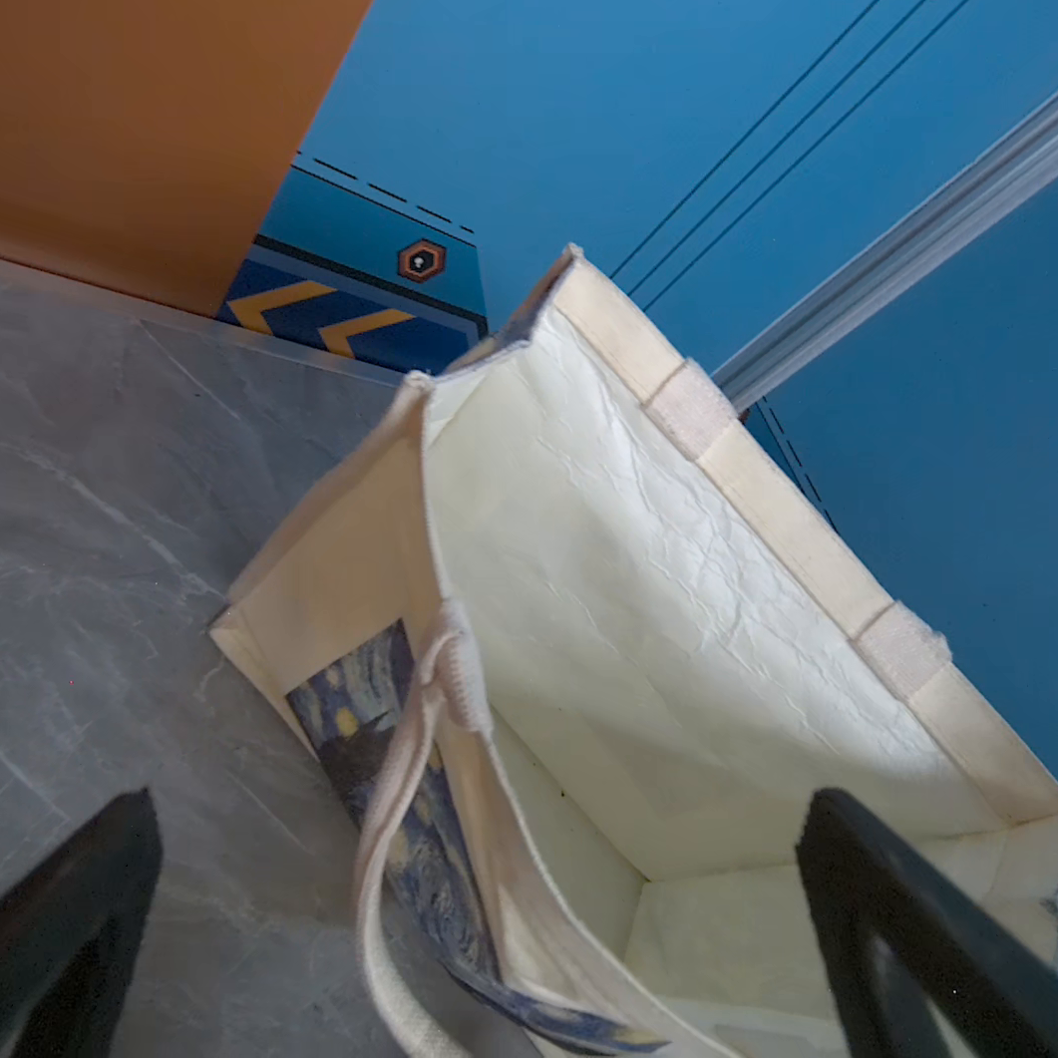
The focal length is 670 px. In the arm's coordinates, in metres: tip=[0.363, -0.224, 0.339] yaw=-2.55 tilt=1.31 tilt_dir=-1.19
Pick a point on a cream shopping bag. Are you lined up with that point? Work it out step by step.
Cream shopping bag: pixel (576, 648)
Spot straight below the gripper: (16, 1032)
Gap right in the image ≈ 0.213 m
Gap up in the image ≈ 0.176 m
Image right, in the arm's axes = (cos(yaw), sin(yaw)) = (cos(-2.55), sin(-2.55)) = (-0.830, -0.558)
Image up, in the arm's axes = (-sin(yaw), cos(yaw)) = (0.558, -0.830)
Move = gap right × image right + gap up × image up = 0.213 × (-0.830, -0.558) + 0.176 × (0.558, -0.830) = (-0.079, -0.265) m
Goal = tip + move = (0.363, -0.224) + (-0.079, -0.265) = (0.284, -0.489) m
Length of the move = √((-0.079)² + (-0.265)²) = 0.277 m
Lined up (within 0.02 m)? 0.277 ≥ 0.02, so no
